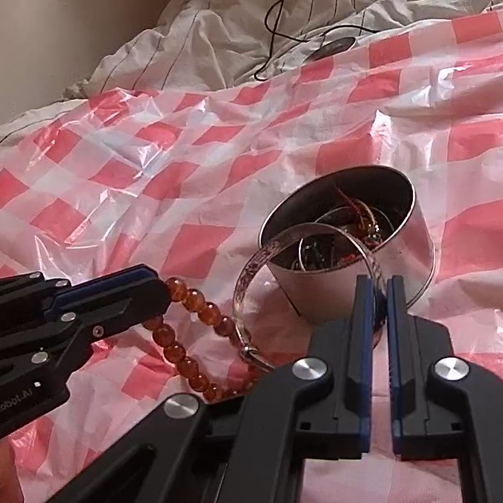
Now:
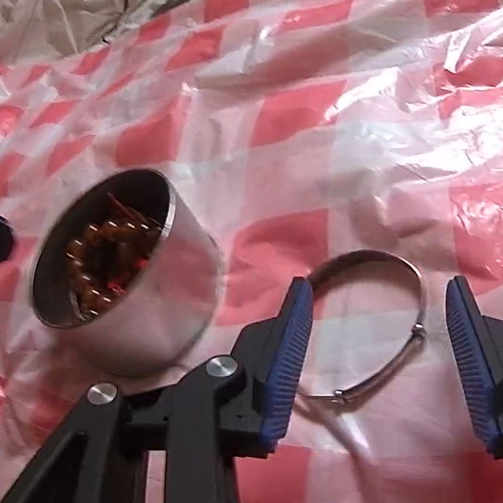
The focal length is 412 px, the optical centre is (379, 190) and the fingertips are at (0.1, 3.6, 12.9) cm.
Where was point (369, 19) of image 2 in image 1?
out of view
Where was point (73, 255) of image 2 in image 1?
[296, 232]
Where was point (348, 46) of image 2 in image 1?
out of view
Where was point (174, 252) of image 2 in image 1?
[412, 226]
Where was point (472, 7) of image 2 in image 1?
out of view
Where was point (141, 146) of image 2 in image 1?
[343, 158]
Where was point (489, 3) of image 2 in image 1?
out of view
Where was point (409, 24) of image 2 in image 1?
out of view
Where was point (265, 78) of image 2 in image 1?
[449, 112]
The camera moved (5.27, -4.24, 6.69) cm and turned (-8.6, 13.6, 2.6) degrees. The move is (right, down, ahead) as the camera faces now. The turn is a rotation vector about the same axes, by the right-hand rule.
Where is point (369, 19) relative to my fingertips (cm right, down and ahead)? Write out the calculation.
In image 1: out of view, so can't triangulate
Depth: about 28.6 cm
Right of the camera: about -0.7 cm
Down from the camera: about -12.7 cm
From the fingertips = (right, down, depth) - fingertips = (-0.7, -12.7, 28.6) - (0.1, 3.6, 12.9) = (-0.8, -16.3, 15.7) cm
If I closed now, would that point be between the fingertips? no
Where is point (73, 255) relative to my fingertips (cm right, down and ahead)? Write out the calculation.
In image 1: (296, 232)
Lens distortion: too large to triangulate
Depth: about 17.0 cm
Right of the camera: about -16.0 cm
Down from the camera: about 3.4 cm
From the fingertips = (right, down, depth) - fingertips = (-16.0, 3.4, 17.0) - (0.1, 3.6, 12.9) = (-16.1, -0.2, 4.1) cm
If I closed now, would that point be between the fingertips? no
